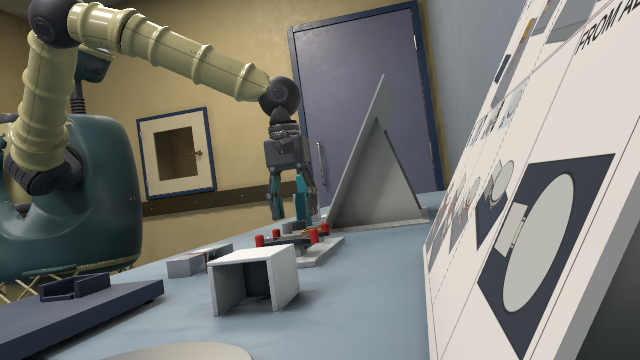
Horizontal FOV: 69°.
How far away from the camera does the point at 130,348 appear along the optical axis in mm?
288

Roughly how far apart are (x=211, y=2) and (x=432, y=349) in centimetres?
378.2

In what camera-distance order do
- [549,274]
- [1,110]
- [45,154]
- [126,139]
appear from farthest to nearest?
[1,110]
[126,139]
[45,154]
[549,274]

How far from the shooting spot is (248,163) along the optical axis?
352.7 cm

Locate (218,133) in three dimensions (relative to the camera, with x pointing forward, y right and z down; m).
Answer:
(3.576, -0.780, -0.357)

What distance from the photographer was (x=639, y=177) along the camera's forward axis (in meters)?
0.08

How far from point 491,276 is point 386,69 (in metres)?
3.25

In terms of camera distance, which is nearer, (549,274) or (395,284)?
(549,274)

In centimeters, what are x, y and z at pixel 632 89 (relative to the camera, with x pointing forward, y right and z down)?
(9.4, 6.3, -1.8)

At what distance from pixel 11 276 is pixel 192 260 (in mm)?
1094

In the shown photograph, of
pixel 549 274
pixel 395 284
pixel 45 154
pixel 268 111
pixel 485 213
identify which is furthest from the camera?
pixel 45 154

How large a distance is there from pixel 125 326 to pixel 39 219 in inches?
49.56

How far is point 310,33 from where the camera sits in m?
3.38

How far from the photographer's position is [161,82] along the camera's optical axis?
12.051 ft

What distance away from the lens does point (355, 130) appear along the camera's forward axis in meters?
3.32

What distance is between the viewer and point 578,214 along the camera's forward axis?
95 mm

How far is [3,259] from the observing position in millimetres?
1342

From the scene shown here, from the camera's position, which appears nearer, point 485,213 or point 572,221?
point 572,221

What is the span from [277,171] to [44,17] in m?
0.54

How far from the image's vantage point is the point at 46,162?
48.31 inches

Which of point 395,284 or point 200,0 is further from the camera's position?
point 200,0

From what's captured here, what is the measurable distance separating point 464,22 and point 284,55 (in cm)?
208.5

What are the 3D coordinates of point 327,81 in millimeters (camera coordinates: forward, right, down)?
(3357, 54, -710)
